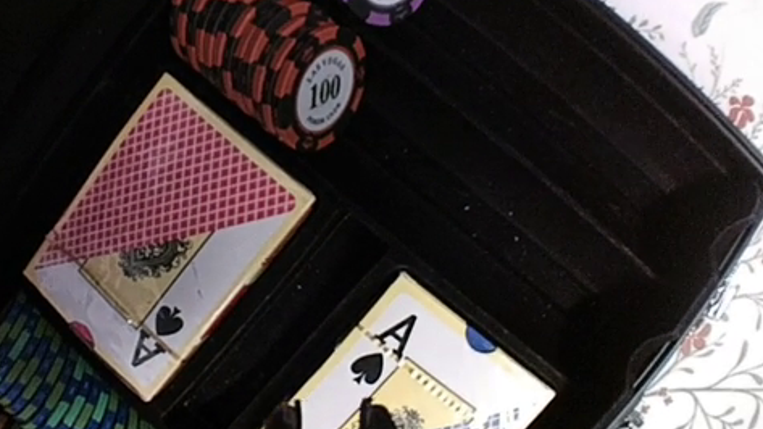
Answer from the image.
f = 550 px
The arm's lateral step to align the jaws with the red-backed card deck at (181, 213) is 47 millimetres left.
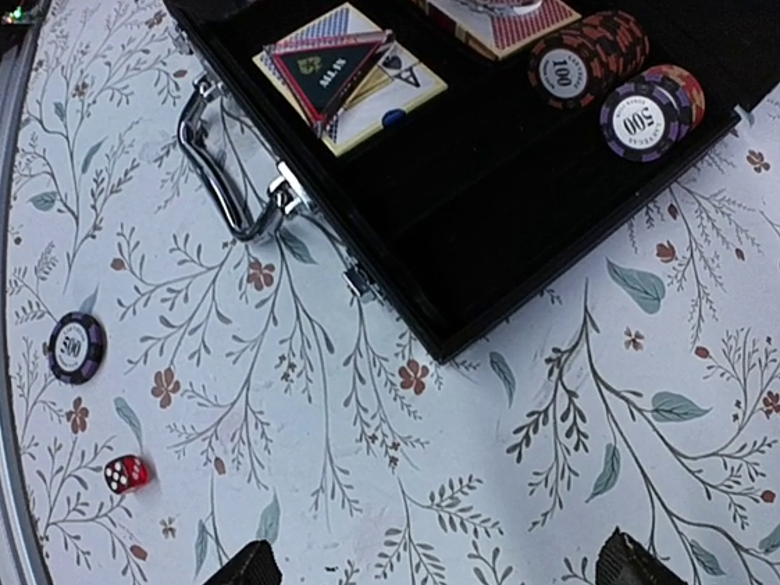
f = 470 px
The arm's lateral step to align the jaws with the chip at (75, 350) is 192 millimetres left.
